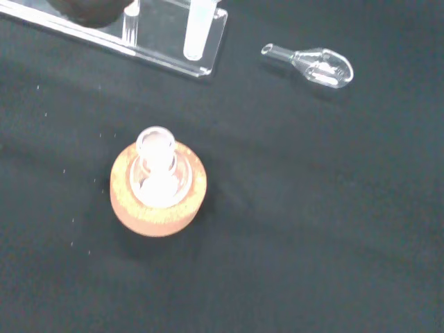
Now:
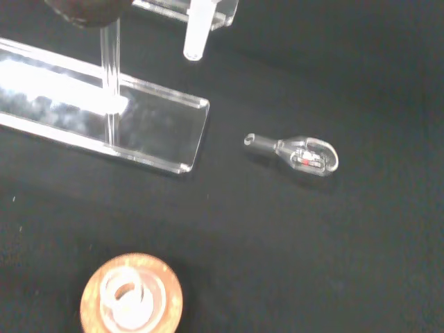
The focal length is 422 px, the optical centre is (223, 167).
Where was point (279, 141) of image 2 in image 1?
[296, 52]
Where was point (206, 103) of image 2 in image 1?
[224, 13]
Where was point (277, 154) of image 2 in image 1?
[294, 65]
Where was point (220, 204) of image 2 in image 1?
[238, 107]
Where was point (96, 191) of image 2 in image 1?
[118, 86]
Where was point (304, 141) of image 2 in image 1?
[321, 52]
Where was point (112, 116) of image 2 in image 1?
[129, 18]
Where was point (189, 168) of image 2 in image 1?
[209, 71]
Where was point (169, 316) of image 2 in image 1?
[195, 191]
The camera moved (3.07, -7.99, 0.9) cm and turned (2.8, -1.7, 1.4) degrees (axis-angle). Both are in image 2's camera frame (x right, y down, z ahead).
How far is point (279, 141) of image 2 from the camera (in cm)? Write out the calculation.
Same point in image 1: (296, 52)
Lens distortion: small
With the camera's turn undone = (296, 52) rotated by (-2.8, 1.7, -1.4) degrees = (305, 71)
Shift in y = 71 - 141 = -70 px
Pixels from centre = 71 - 167 = -96 px
Depth = (focal length * move down - pixels from centre * move ahead) / shift = (422 * (-7.99) - (-96) * 0.9) / (-70) = (-3371.78 - (-86.4)) / (-70) = -3285.38 / (-70) = 46.9 cm
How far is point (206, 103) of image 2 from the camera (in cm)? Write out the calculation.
Same point in image 1: (224, 13)
Lens distortion: small
With the camera's turn undone = (224, 13) rotated by (-2.8, 1.7, -1.4) degrees = (233, 36)
Shift in y = 36 - 103 = -67 px
Pixels from centre = 36 - 167 = -131 px
Depth = (focal length * move down - pixels from centre * move ahead) / shift = (422 * (-7.99) - (-131) * 0.9) / (-67) = (-3371.78 - (-117.9)) / (-67) = -3253.88 / (-67) = 48.6 cm
